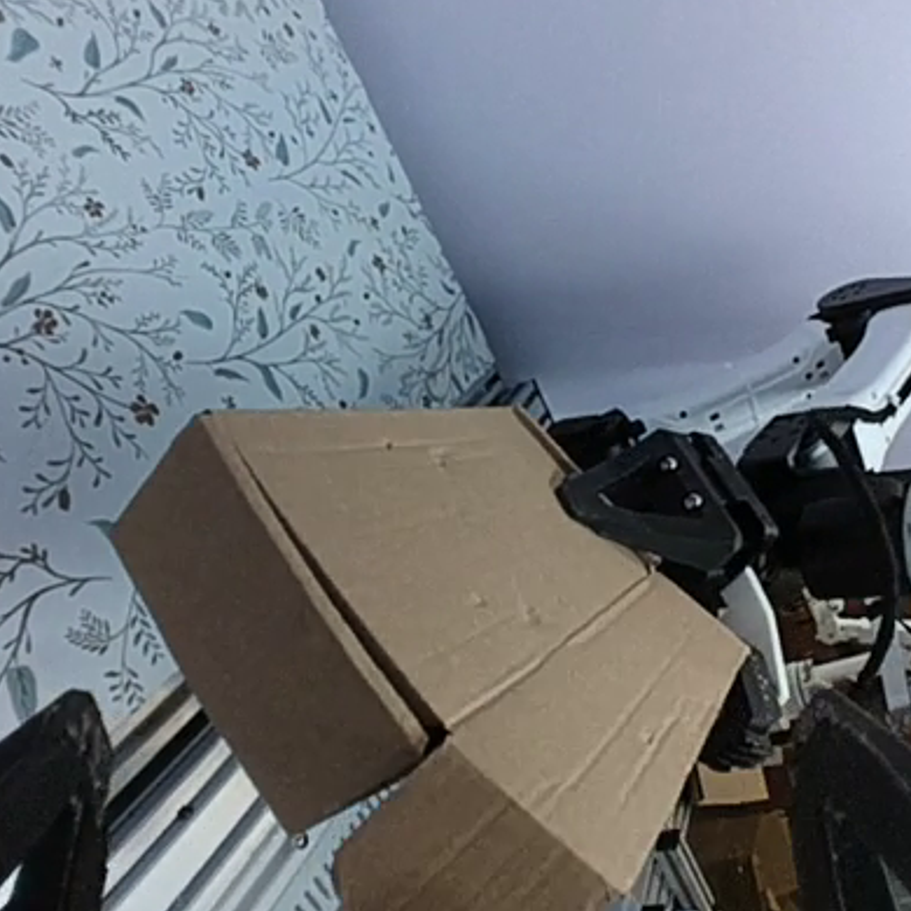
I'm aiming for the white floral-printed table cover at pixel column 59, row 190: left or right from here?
left
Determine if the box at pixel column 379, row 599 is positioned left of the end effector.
yes
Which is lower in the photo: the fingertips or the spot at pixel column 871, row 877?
the spot at pixel column 871, row 877
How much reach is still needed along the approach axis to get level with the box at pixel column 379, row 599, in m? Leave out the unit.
0.066
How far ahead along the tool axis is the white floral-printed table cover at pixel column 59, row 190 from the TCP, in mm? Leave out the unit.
342
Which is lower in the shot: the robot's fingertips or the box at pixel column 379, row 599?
the robot's fingertips
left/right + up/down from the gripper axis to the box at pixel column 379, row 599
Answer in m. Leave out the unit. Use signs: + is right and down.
(-0.016, 0.035)
